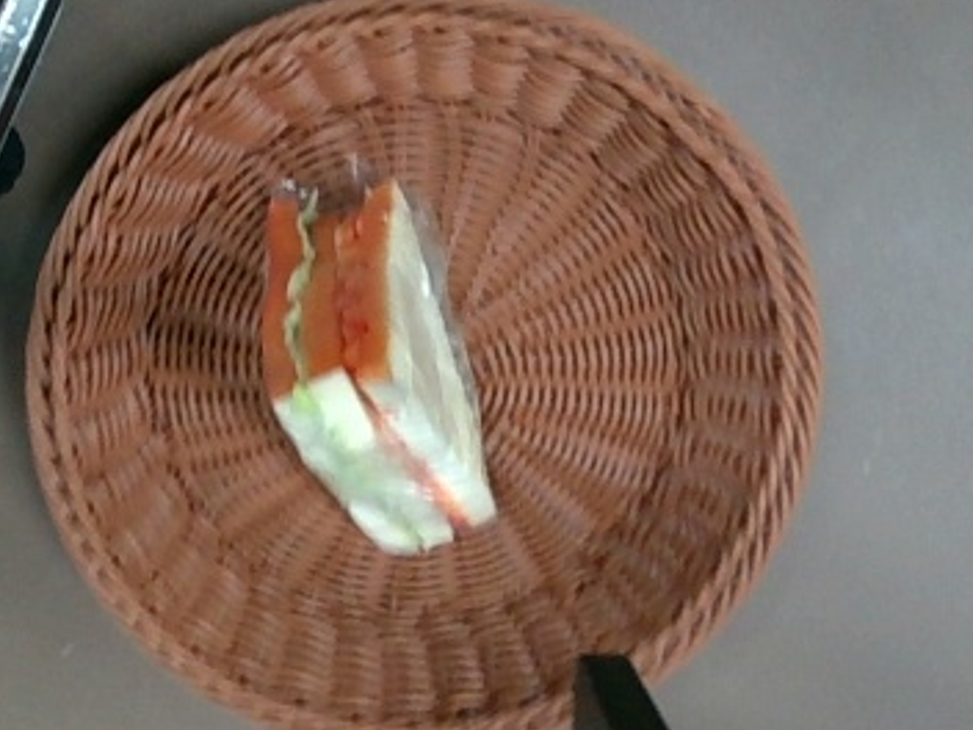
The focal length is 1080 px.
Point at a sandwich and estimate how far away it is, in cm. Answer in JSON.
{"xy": [369, 366], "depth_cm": 31.5}
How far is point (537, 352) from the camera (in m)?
0.427
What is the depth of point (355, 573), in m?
0.452
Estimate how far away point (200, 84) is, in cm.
37.2
